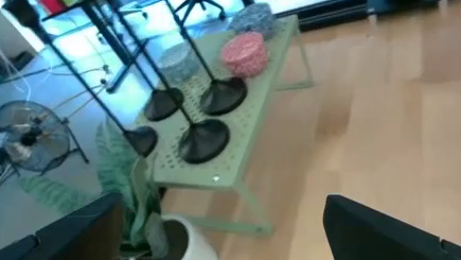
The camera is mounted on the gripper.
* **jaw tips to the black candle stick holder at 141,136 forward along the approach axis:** 0.36m
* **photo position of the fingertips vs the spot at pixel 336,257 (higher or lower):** higher
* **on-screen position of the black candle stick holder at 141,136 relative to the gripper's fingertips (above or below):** above
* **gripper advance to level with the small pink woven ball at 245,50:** 0.38m
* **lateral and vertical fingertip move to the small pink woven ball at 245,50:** right by 0.06m and up by 0.02m
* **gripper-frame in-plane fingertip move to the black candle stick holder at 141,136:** left by 0.08m and down by 0.09m
